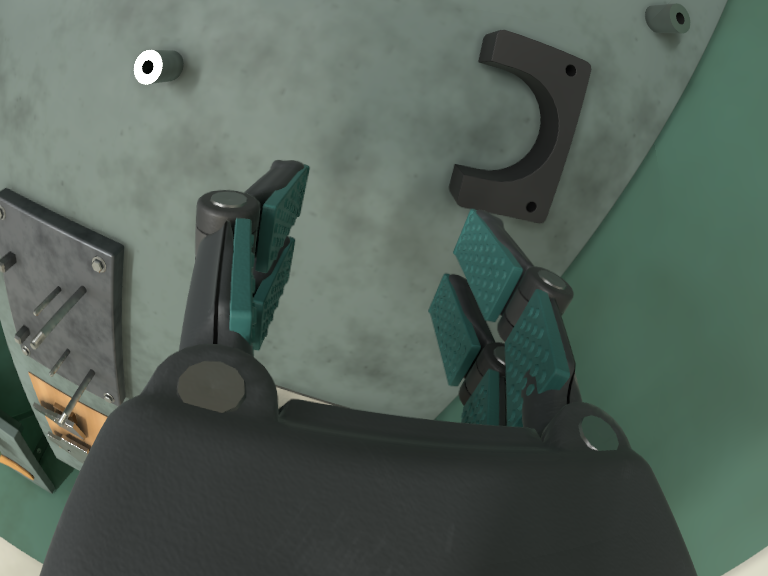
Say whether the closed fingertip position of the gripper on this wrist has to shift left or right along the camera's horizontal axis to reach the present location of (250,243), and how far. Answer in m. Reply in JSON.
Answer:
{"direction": "left", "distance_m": 0.023}

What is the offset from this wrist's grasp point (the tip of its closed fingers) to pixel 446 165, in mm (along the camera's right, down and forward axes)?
(44, -72, 99)

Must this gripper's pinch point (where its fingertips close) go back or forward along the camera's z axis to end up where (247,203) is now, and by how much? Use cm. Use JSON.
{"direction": "back", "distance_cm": 4.9}

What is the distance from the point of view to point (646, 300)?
19.2 cm

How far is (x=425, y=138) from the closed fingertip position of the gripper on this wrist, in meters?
0.128

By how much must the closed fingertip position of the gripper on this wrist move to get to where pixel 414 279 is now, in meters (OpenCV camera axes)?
(0.026, 0.002, 0.148)

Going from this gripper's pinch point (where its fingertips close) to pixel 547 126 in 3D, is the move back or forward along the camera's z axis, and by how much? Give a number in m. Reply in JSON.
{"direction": "forward", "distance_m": 0.072}

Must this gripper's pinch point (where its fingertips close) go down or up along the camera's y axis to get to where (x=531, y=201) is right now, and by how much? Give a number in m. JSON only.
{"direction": "up", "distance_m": 0.046}

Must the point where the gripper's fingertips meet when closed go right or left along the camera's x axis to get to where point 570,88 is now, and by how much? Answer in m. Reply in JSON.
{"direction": "right", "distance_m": 0.114}

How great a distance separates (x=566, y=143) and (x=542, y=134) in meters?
0.022

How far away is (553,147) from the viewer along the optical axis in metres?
0.194

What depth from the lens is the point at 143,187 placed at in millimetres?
224

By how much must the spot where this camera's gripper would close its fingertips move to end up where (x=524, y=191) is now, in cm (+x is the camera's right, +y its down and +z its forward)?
(9.1, -5.2, 8.1)

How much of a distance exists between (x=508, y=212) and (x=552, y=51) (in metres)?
0.106

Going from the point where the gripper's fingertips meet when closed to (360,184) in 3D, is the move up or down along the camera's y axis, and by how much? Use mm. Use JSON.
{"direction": "up", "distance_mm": 60}

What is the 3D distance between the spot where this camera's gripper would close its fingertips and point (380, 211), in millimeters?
125

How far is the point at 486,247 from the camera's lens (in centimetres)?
11.4

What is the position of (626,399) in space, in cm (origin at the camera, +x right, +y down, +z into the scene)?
(14.9, 6.9, 18.1)

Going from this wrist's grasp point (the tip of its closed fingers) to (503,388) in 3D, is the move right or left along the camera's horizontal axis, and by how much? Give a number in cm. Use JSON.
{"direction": "right", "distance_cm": 3.8}
